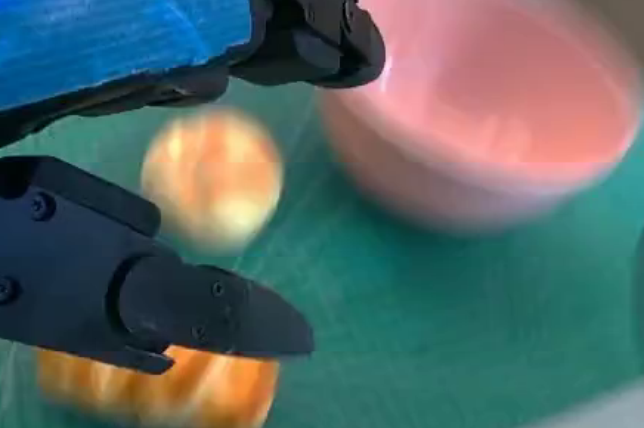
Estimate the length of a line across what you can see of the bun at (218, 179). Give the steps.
True span ≈ 7.8 cm
Edges: (149, 145), (276, 208)
Span in pixels = √((276 - 149)² + (208 - 145)²) = 142 px
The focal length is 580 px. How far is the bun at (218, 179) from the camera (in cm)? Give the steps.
Depth = focal length · true span / span in pixels = 580 · 7.8 / 142 = 31.9 cm
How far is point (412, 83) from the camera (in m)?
0.429
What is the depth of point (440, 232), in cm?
36.5
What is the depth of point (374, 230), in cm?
35.8
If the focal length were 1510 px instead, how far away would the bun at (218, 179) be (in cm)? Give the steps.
Depth = focal length · true span / span in pixels = 1510 · 7.8 / 142 = 82.9 cm
